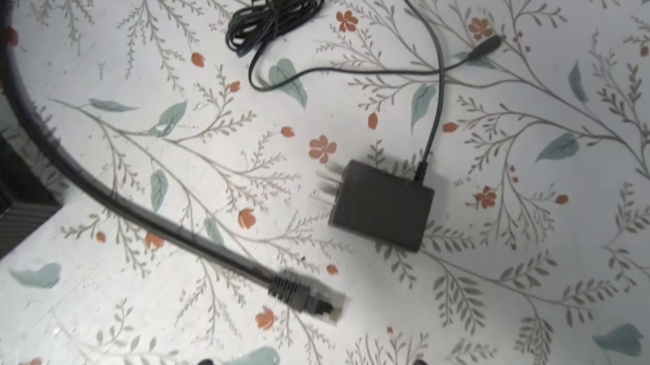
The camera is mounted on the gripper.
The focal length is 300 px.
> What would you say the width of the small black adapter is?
1.3 inches
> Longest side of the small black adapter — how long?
2.0 inches
